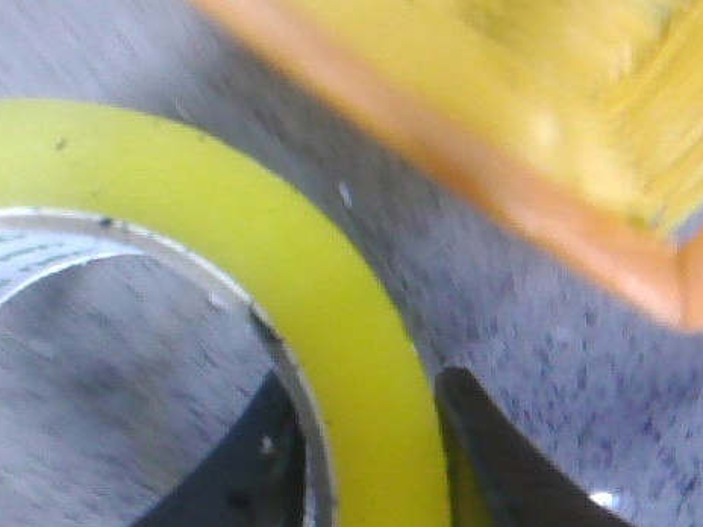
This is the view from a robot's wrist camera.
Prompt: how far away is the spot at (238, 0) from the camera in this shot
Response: Maybe 5.3 in.

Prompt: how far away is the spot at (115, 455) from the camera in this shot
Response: Maybe 7.8 in.

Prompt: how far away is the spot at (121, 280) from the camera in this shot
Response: Maybe 7.9 in.

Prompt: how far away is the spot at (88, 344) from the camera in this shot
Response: Maybe 7.9 in.

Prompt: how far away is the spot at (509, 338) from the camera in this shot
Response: Maybe 7.5 in.

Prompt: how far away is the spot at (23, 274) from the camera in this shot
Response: Maybe 5.2 in.

